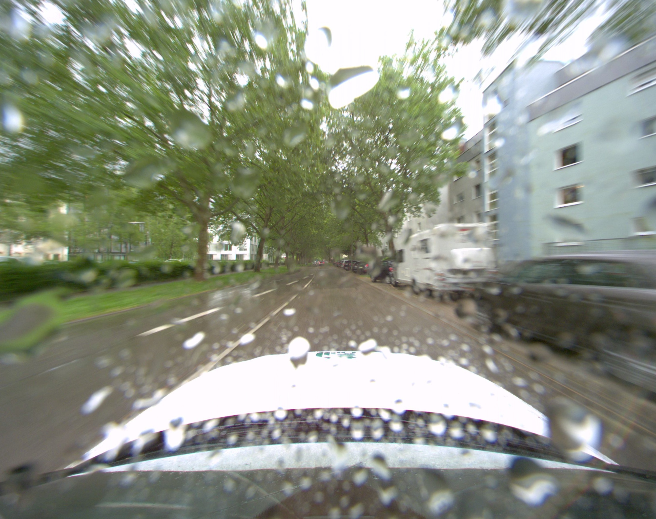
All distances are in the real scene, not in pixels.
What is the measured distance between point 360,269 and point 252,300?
17621 mm

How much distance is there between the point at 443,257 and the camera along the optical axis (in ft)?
28.3

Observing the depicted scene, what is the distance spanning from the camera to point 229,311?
814cm

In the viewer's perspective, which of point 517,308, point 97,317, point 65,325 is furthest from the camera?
point 97,317

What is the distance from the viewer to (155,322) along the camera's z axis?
6.63 m

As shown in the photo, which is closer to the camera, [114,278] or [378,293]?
[378,293]

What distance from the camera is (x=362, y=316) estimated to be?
22.3ft

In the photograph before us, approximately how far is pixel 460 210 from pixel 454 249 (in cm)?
2366

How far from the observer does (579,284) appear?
3.64 m

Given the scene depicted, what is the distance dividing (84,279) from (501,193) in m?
30.0

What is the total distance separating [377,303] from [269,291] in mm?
6971

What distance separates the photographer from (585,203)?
16466mm

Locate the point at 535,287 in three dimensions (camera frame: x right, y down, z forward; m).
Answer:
(3.18, 0.45, 3.84)

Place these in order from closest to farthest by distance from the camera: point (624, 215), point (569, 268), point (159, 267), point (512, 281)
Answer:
point (569, 268)
point (512, 281)
point (624, 215)
point (159, 267)

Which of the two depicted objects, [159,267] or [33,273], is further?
[159,267]

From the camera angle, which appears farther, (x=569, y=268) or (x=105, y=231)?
(x=105, y=231)

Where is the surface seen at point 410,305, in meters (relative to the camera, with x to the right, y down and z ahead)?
(2.66, 1.61, 8.43)

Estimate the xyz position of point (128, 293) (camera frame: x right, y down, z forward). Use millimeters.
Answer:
(-9537, 1654, 11491)

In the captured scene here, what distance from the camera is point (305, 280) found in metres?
21.1

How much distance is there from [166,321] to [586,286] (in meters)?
9.06

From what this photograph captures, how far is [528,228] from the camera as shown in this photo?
19.4m

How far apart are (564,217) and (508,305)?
19.0m

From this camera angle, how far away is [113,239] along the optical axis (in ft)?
109
